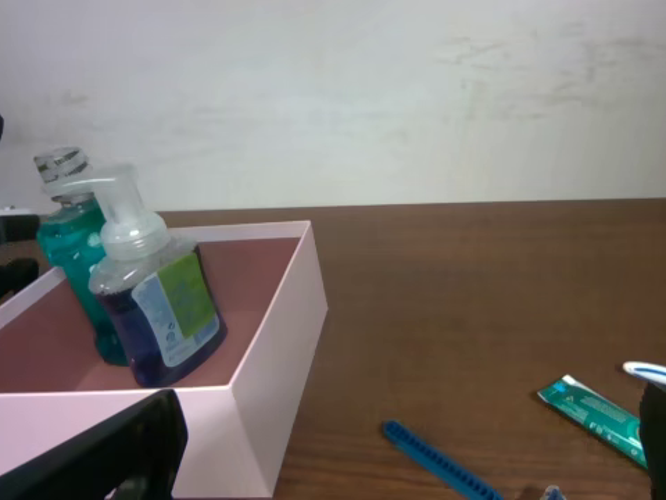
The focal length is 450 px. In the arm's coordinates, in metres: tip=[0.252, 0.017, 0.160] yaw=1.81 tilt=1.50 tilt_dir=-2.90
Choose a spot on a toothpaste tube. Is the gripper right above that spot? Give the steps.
Toothpaste tube: at (568, 396)
Where the gripper would land: below the image
Gap right in the image ≈ 0.101 m
Gap up in the image ≈ 0.150 m
Image right, in the arm's axes = (cos(yaw), sin(yaw)) = (cos(1.81), sin(1.81)) = (-0.237, 0.972)
Image up, in the arm's axes = (-sin(yaw), cos(yaw)) = (-0.972, -0.237)
Move = gap right × image right + gap up × image up = 0.101 × (-0.237, 0.972) + 0.150 × (-0.972, -0.237) = (-0.170, 0.063) m
Target = tip + move = (0.252, 0.017) + (-0.170, 0.063) = (0.082, 0.080) m
Length of the move = √((-0.170)² + 0.063²) = 0.181 m
Lined up (within 0.02 m)? 0.181 ≥ 0.02, so no
